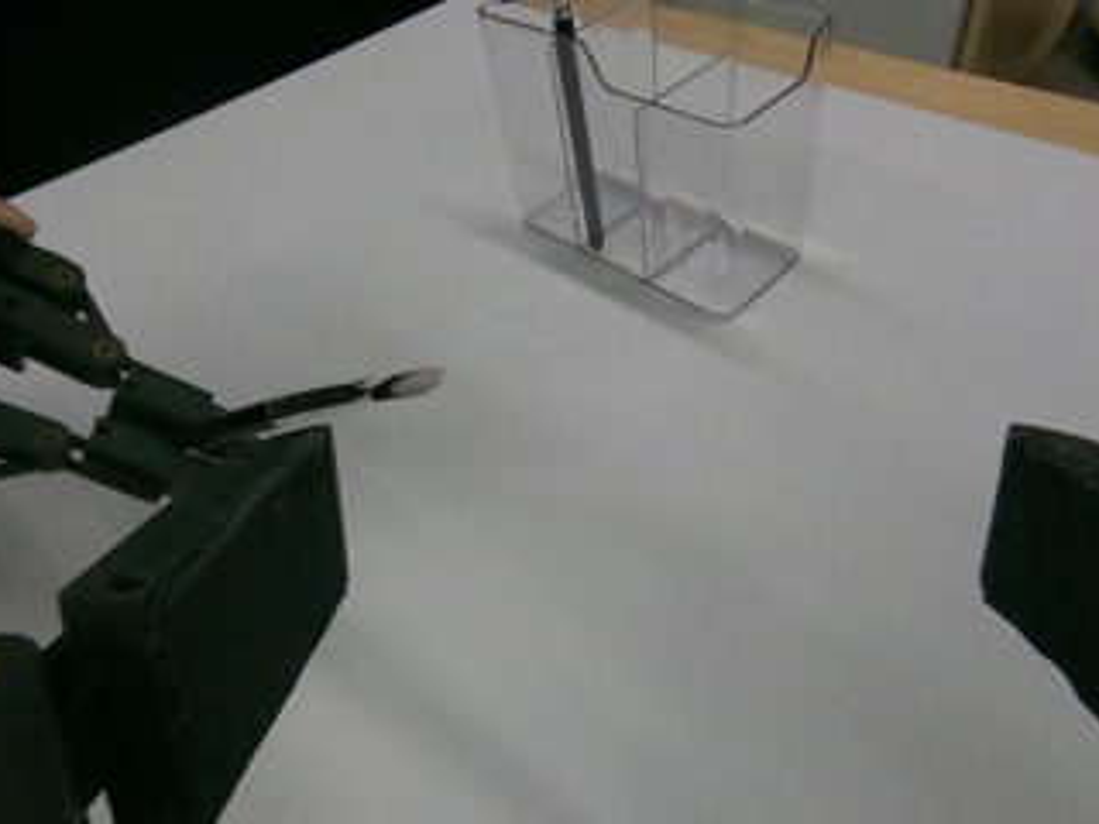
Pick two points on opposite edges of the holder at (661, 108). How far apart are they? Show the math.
True size ≈ 13.1 cm
Edges: (513, 157), (812, 157)
Size in pixels = 812 − 513 = 299 px
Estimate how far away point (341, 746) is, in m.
0.207
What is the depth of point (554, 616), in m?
0.227
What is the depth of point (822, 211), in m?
0.352
